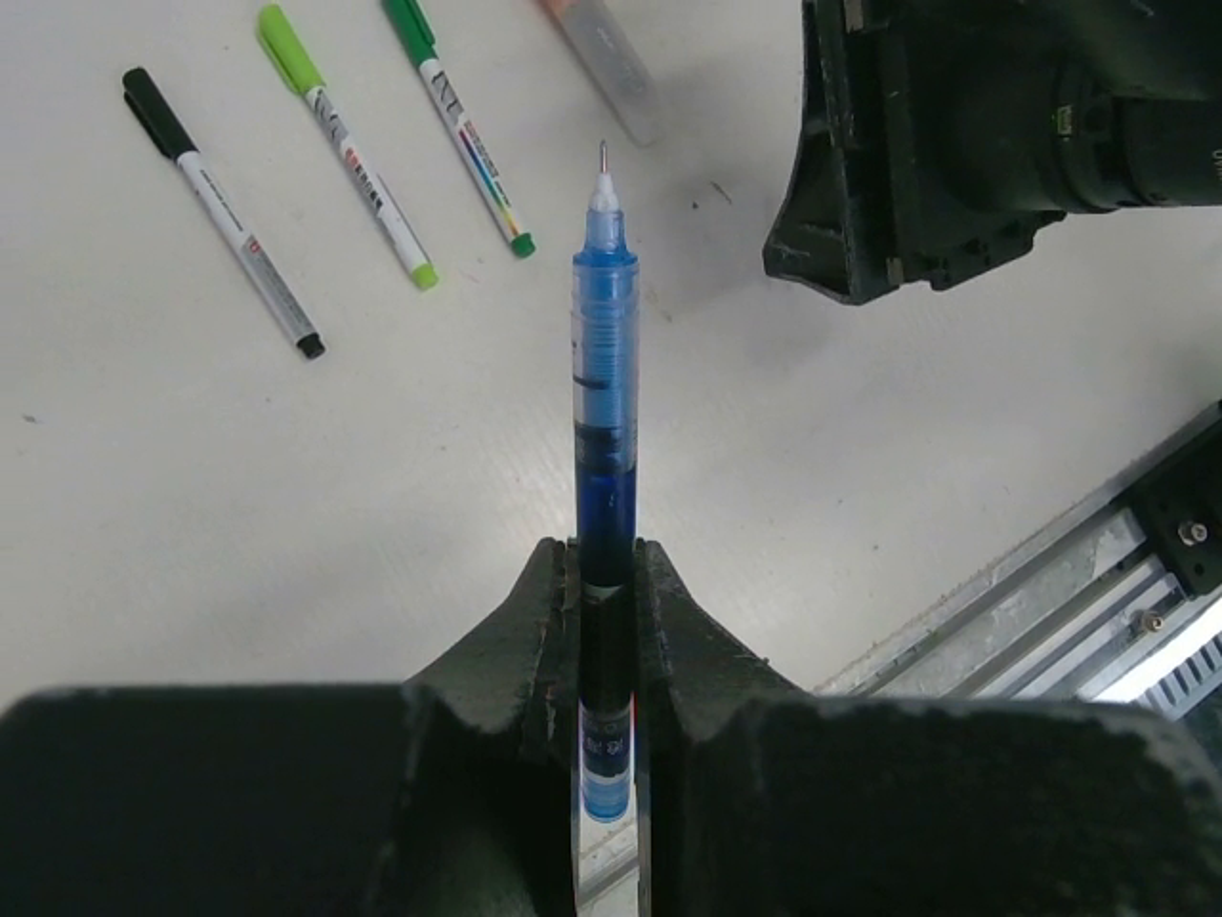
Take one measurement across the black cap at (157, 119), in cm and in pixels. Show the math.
Physical size: about 3.9 cm
Endpoints: (127, 74), (180, 153)
Size in pixels = sqrt((180 - 127)^2 + (153 - 74)^2) = 95 px
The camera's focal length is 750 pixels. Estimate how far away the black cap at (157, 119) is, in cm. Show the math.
Depth = focal length * physical size / size in pixels = 750 * 3.9 / 95 = 30.8 cm
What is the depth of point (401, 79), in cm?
34.6
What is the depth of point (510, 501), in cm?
33.3
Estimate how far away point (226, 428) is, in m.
0.311
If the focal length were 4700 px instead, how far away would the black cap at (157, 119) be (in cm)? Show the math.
Depth = focal length * physical size / size in pixels = 4700 * 3.9 / 95 = 192.9 cm
